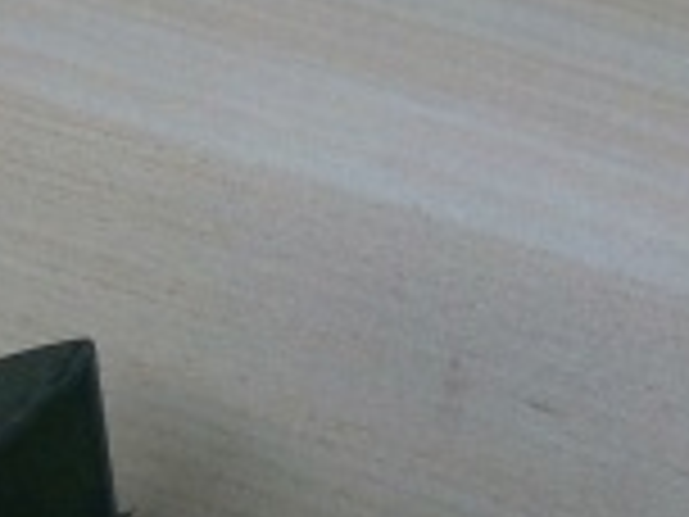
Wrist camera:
**Question:** Need depth of the point at <142, 115> from the camera. In cm, please.
**Answer:** 13.1cm

**Question:** Need depth of the point at <70, 224> from the camera. In cm, please.
**Answer:** 12.5cm

**Question:** Need depth of the point at <636, 56> from the camera. In cm, please.
**Answer:** 12.5cm

**Question:** Need depth of the point at <106, 287> from the camera. In cm, please.
**Answer:** 12.0cm

